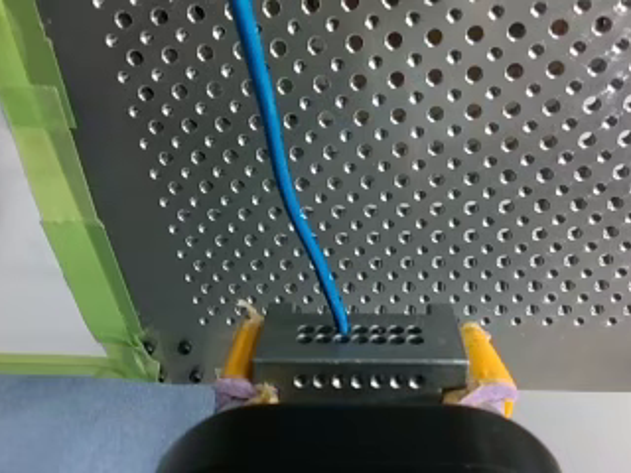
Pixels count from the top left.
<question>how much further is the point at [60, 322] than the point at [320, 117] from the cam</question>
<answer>13.4 cm</answer>
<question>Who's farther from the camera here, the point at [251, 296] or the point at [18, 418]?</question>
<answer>The point at [18, 418]</answer>
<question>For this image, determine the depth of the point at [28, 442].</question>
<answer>61.3 cm</answer>
